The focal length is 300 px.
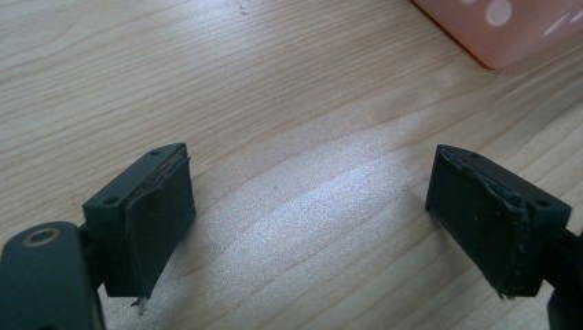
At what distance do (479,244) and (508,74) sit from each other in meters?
0.098

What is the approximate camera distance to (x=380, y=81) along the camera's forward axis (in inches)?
5.00

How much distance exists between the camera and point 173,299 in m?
0.090

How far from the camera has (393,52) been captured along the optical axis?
0.441 feet

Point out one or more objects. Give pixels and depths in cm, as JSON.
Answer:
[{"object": "basket", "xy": [495, 26], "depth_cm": 11.9}]

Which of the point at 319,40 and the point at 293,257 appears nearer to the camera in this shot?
the point at 293,257

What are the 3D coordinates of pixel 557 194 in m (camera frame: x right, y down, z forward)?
(0.098, 0.011, 0.108)

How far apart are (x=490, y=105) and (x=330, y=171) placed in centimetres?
7.6

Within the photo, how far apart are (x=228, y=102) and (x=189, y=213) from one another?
4.9cm

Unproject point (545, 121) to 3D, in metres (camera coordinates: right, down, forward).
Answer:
(0.105, -0.018, 0.122)

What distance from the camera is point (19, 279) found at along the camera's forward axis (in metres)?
0.048

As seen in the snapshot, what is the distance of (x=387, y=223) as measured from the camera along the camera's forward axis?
0.334 ft

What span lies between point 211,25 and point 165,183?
3.72 inches

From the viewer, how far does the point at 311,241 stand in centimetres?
9.8

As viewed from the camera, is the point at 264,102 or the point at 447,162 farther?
the point at 264,102

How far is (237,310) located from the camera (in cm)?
8.9

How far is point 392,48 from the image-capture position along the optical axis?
0.135 m
